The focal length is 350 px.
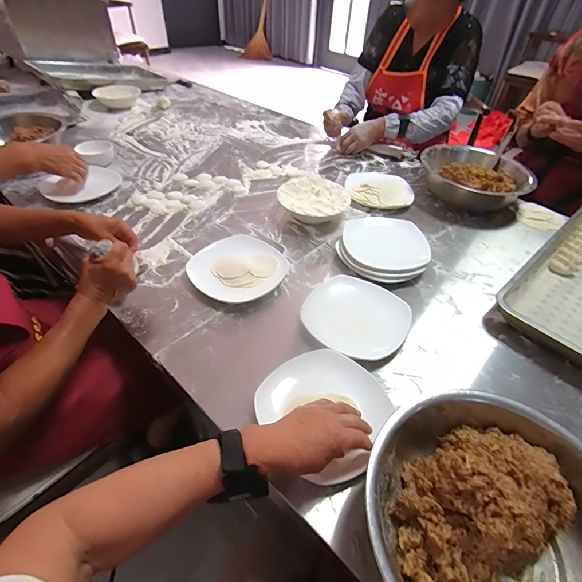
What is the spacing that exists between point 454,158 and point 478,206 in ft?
0.610

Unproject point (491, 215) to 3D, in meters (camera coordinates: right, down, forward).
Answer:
(0.514, -0.193, 0.901)

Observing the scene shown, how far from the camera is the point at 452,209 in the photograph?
90.3cm

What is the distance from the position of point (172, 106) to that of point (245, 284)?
41.39 inches

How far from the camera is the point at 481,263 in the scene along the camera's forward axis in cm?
75.9

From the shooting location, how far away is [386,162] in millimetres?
1089

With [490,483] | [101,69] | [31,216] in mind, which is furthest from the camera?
[101,69]

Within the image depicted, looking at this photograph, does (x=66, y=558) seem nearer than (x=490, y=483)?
Yes

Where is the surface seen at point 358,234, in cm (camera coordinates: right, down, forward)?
(14.1, -11.8, 73.7)

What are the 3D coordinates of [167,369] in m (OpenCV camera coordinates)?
(-0.192, 0.122, 0.545)

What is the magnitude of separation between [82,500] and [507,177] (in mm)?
1065

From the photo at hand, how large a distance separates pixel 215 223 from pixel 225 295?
0.805 feet

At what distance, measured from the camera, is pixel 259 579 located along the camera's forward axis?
1.536ft

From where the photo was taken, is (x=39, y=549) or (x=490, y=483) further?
(x=490, y=483)

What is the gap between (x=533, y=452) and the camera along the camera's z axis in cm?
40.1

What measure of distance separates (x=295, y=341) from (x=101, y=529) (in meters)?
0.364

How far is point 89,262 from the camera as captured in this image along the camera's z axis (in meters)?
0.562

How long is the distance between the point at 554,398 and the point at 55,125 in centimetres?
137.5

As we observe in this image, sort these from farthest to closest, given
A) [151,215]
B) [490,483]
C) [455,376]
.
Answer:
1. [151,215]
2. [455,376]
3. [490,483]

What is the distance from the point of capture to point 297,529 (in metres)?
0.568

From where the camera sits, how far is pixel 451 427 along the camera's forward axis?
0.467 m

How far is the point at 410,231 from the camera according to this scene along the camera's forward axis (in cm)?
70.5

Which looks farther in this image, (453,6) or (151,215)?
(453,6)
